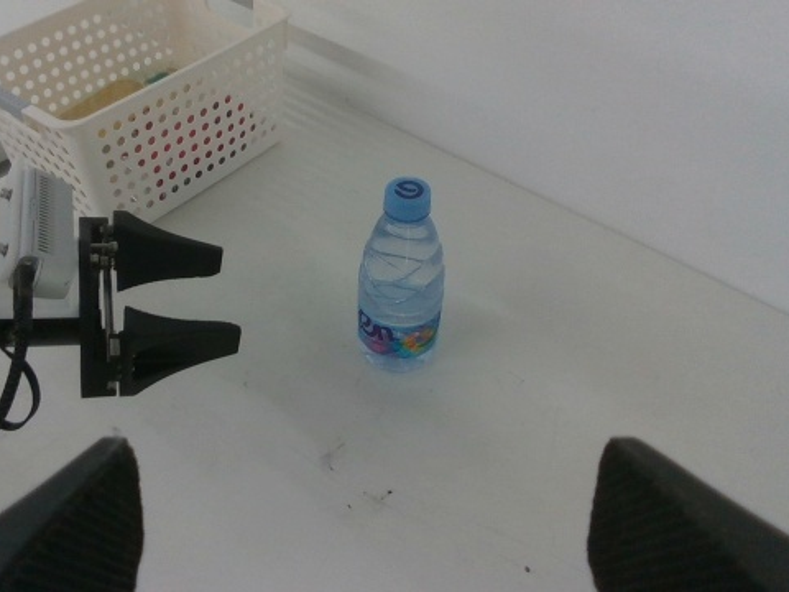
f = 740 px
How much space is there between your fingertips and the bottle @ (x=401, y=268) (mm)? ~404 mm
